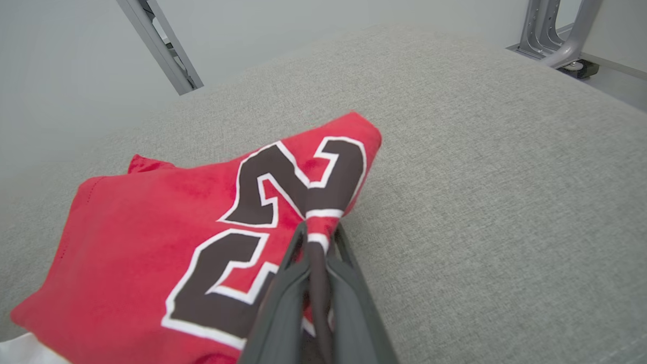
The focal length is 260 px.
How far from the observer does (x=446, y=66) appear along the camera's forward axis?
26.5 cm

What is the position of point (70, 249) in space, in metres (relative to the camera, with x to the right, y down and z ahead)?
(-0.142, 0.038, 0.139)

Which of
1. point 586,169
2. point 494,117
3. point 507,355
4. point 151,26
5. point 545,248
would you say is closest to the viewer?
point 507,355

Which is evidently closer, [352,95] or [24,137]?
[352,95]

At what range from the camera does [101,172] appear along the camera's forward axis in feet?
0.828

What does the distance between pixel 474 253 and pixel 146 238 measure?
0.159 metres

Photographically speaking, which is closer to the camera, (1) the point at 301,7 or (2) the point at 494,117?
(2) the point at 494,117

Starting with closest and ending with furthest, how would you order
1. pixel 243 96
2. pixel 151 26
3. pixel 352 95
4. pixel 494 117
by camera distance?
pixel 494 117 < pixel 352 95 < pixel 243 96 < pixel 151 26

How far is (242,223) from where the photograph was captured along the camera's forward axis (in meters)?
0.114

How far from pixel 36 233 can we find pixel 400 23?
0.477 m

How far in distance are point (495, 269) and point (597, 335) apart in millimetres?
43

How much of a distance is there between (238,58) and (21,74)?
44.9 centimetres

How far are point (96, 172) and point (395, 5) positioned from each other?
717 millimetres

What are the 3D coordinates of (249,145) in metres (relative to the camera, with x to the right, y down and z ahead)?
(-0.065, -0.032, 0.231)

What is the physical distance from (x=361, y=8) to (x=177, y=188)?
679 millimetres

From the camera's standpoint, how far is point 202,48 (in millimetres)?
596

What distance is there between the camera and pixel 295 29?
627mm

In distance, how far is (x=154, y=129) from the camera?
0.298m

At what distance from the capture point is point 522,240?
13.5cm

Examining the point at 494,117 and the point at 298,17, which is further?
the point at 298,17

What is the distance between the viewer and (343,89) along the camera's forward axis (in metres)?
0.270

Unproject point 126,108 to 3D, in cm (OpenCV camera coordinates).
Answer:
(-47.4, -17.7, 60.8)

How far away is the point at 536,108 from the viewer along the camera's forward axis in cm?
19.8
